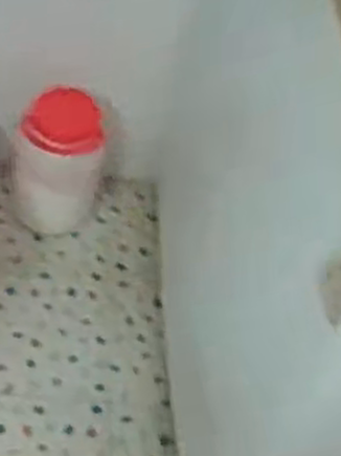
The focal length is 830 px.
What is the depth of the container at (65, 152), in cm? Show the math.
Edges: (65, 86), (53, 235)
Real size ≈ 29.3 cm
Size in the image = √((65 − 53)² + (235 − 86)²) = 149 px
Distance = focal length × real size ÷ size in the image = 830 × 29.3 ÷ 149 = 163.2 cm
